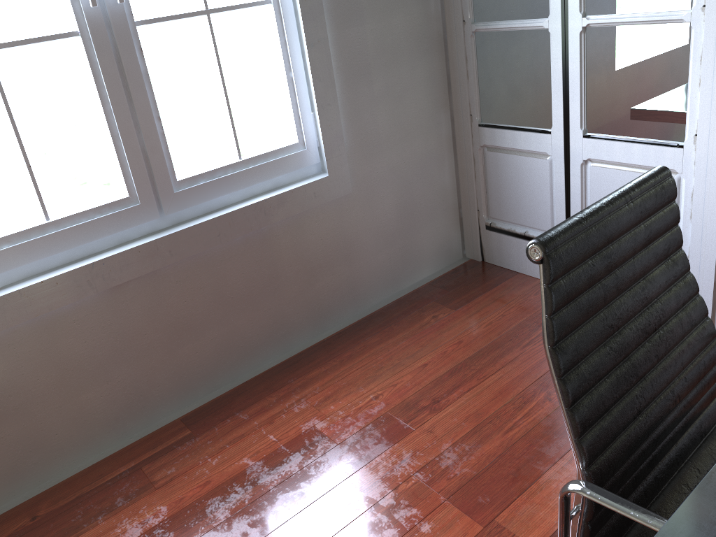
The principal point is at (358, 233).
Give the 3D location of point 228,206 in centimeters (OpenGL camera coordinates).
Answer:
(-51, 11, -245)

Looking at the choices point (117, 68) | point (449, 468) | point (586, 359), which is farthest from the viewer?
point (117, 68)

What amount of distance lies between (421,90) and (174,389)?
1.69 meters

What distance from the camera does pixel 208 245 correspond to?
2350mm

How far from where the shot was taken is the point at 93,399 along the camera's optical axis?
7.23ft

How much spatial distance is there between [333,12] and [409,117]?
0.61m

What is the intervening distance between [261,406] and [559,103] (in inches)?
66.8

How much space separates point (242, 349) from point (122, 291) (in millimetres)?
583

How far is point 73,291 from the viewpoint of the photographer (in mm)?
2073

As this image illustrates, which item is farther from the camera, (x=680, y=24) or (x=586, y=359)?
(x=680, y=24)

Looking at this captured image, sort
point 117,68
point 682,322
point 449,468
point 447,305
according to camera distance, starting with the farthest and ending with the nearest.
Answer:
point 447,305 → point 117,68 → point 449,468 → point 682,322

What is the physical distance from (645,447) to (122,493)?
166cm

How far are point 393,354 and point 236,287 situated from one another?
0.69 m

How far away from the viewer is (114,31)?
2050mm

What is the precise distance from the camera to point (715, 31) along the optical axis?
1.99 metres

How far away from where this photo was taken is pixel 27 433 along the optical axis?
208cm

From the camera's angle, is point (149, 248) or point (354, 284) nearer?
point (149, 248)

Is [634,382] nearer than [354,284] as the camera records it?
Yes

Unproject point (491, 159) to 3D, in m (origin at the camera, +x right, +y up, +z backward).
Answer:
(0.64, 0.36, -2.94)

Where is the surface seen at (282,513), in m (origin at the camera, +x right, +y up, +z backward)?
(-0.23, -0.84, -1.86)

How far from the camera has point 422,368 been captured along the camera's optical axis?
2.43 m

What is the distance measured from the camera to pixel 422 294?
299 centimetres

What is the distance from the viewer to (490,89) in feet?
9.21
